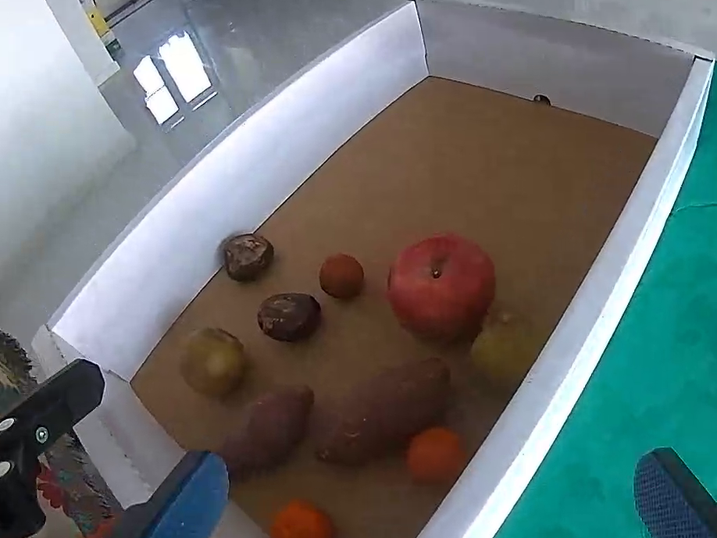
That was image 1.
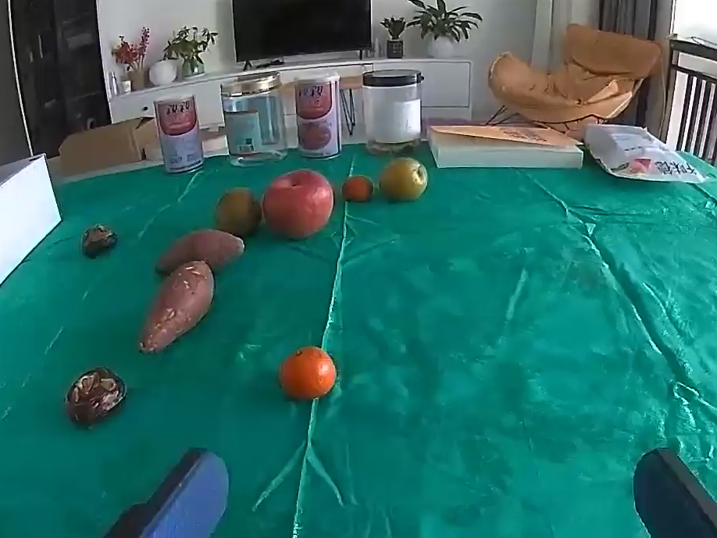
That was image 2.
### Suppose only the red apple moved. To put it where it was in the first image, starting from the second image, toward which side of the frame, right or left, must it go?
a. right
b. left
a

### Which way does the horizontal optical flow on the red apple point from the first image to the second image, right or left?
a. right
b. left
b

